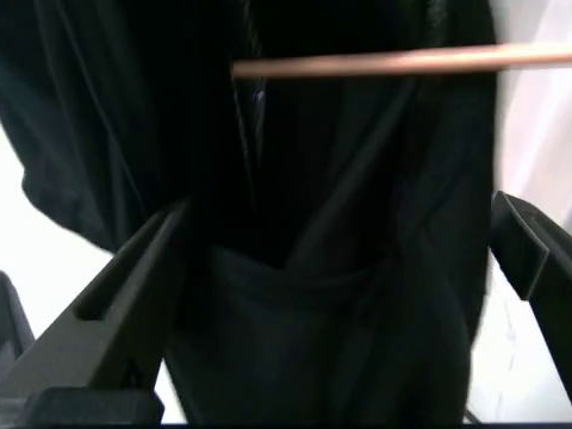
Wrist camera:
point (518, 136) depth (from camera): 1137 mm.
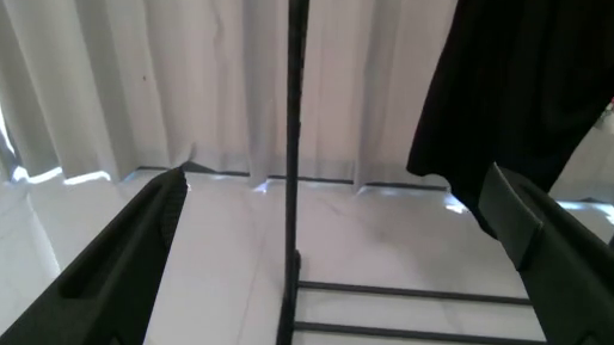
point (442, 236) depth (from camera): 1306 mm.
